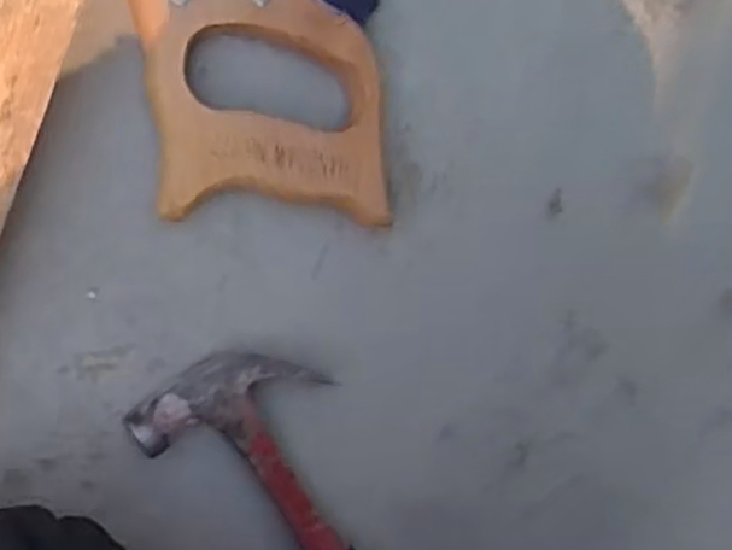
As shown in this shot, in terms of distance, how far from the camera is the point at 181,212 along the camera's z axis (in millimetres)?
455

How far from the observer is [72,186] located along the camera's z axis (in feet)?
1.521

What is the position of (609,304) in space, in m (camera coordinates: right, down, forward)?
(0.128, 0.015, 0.569)

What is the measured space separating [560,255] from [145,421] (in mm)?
249

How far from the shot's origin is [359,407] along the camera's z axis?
0.524m

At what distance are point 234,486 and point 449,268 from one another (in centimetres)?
16.5

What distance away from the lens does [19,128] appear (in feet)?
1.258

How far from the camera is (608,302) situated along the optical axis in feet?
1.866

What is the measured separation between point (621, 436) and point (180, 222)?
277 mm

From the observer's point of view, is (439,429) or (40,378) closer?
(40,378)

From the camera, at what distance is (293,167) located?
47.5cm

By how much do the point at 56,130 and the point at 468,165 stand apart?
0.223 meters

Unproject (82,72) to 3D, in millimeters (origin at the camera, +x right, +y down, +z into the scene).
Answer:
(-142, -102, 457)

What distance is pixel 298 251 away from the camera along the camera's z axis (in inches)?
19.97

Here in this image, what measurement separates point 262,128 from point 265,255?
0.069 metres

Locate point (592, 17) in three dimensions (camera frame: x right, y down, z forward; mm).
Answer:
(119, -142, 556)

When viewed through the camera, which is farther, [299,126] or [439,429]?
[439,429]

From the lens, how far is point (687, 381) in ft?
1.948

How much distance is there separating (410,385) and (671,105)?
0.212 metres

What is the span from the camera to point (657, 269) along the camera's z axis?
57.8cm
